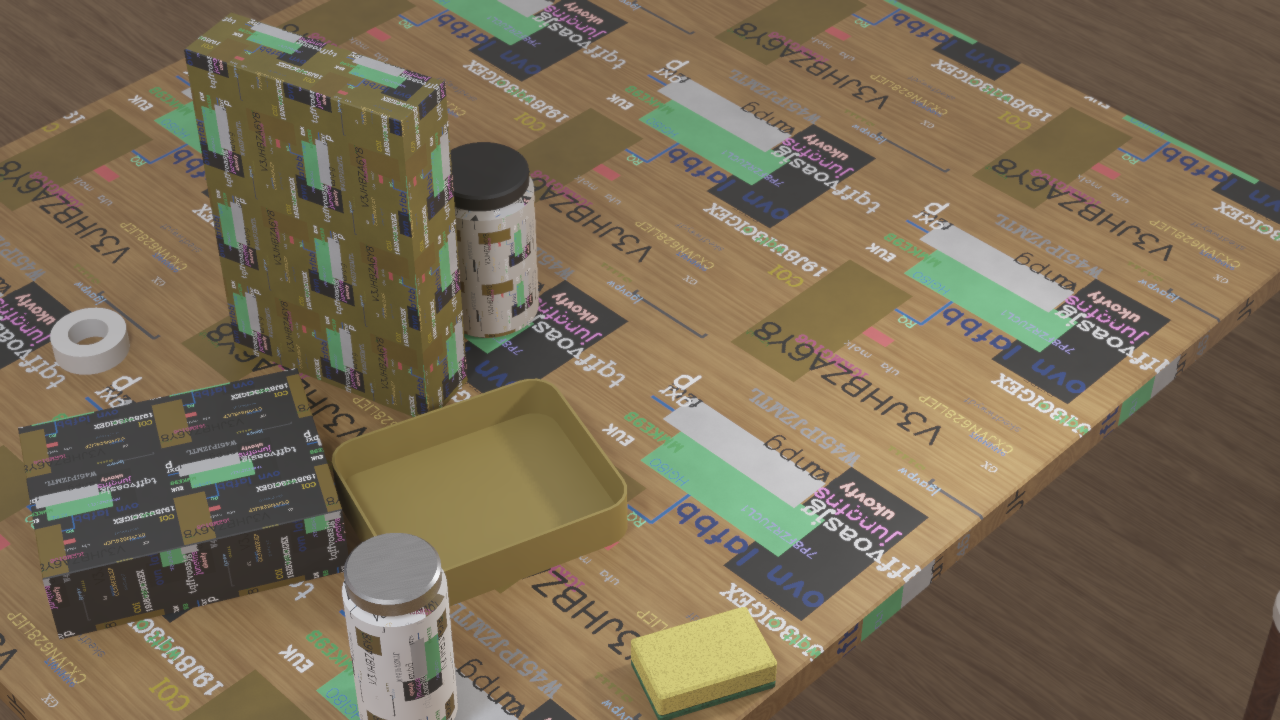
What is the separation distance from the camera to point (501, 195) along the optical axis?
5.284 feet

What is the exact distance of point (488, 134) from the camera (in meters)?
1.913

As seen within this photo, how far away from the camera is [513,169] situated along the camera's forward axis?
1632 millimetres

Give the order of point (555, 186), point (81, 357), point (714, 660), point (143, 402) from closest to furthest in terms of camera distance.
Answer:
point (714, 660)
point (143, 402)
point (81, 357)
point (555, 186)

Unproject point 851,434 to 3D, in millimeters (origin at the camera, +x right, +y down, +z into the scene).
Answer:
(163, 57, 1622)

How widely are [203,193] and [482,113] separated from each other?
0.875ft

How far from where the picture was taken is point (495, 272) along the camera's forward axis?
1653mm

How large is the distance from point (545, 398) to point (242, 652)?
0.312 meters

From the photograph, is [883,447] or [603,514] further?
[883,447]

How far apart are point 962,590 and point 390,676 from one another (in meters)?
1.538

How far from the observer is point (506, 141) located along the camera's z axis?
6.249ft

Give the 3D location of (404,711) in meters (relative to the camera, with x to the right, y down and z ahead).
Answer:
(-0.153, 0.228, 1.368)

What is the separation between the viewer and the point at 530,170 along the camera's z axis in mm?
1872

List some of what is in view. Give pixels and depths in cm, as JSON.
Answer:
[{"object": "sponge", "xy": [703, 663], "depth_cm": 141.8}, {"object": "jar", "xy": [399, 630], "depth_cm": 131.5}]

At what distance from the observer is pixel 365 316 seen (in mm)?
1588

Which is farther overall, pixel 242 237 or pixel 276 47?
pixel 242 237

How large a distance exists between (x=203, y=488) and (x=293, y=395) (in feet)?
0.359

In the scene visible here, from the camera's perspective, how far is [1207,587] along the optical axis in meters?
2.768
